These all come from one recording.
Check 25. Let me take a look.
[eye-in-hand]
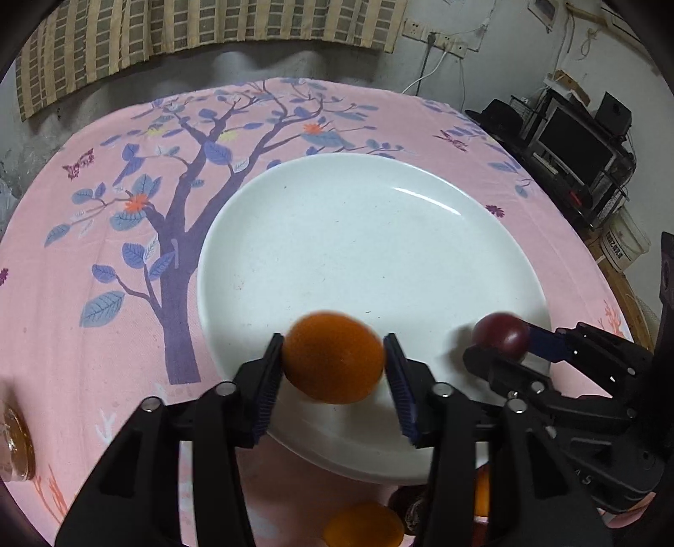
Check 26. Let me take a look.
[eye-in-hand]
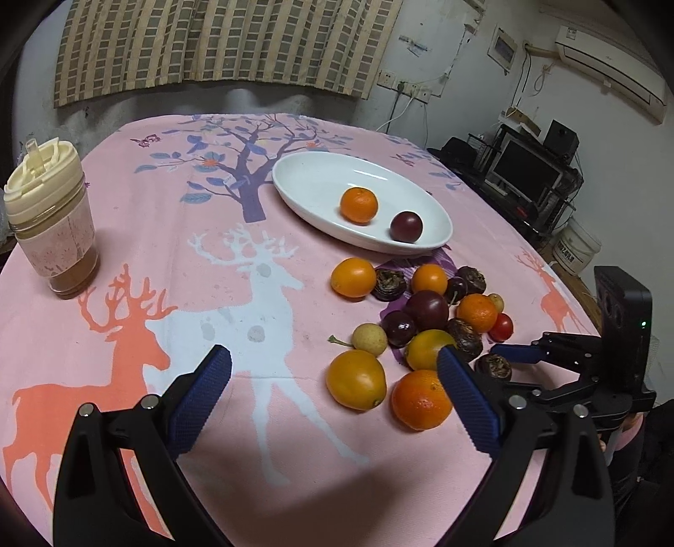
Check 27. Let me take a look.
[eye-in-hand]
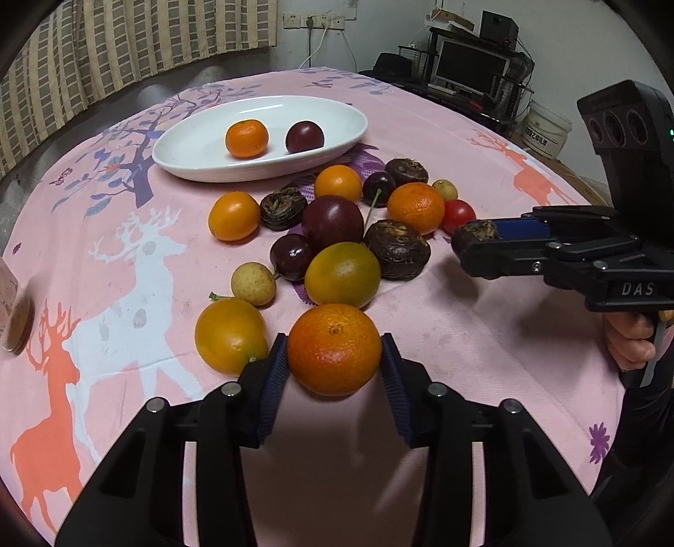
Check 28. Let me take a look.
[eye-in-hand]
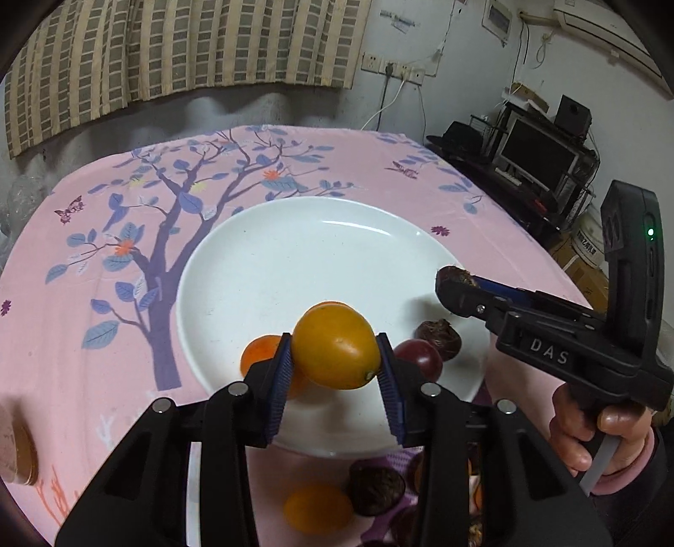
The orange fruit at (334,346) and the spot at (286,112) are 1027 mm apart.
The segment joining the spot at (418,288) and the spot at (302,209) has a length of 148 mm.
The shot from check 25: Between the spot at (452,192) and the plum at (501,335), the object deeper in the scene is the spot at (452,192).
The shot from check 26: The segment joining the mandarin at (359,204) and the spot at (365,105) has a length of 1092 mm.
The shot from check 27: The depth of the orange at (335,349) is 101 mm.
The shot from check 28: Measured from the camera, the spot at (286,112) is 854 mm away.
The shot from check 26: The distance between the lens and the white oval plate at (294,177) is 348 mm.
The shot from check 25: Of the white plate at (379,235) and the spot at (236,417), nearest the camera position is the spot at (236,417).
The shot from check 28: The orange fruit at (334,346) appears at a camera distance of 96 mm.
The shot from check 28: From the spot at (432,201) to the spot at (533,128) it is 1253 mm.
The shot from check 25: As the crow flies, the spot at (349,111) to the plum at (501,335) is 397 mm.
